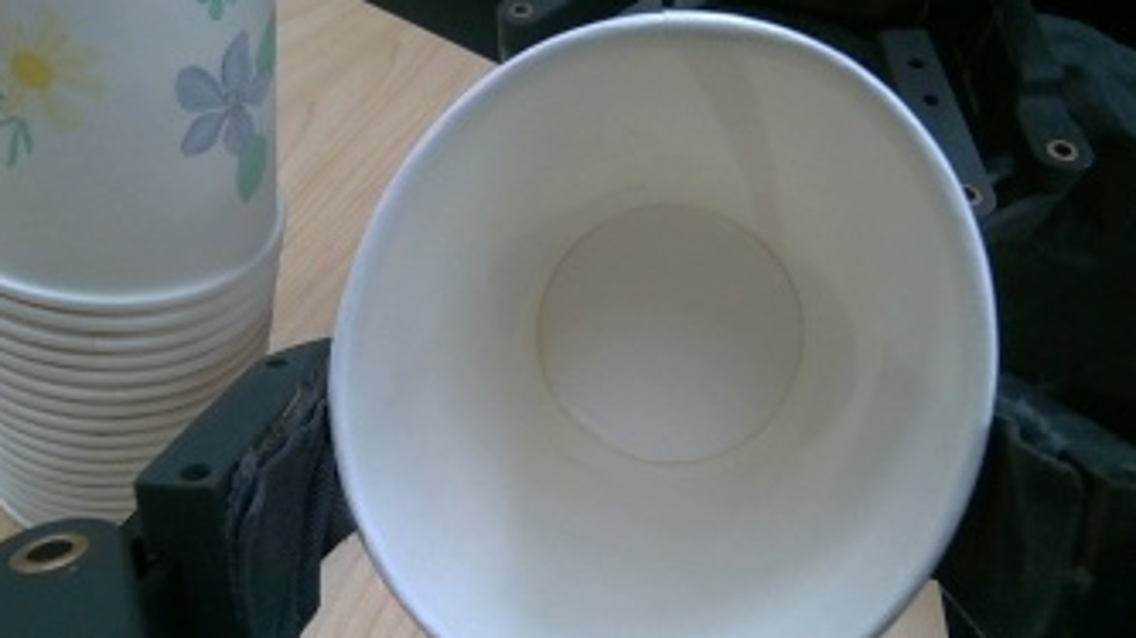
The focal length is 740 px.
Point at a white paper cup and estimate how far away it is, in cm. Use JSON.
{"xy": [663, 383], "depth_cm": 13.1}
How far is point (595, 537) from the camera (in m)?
0.105
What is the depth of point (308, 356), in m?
0.093
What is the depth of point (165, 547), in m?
0.069
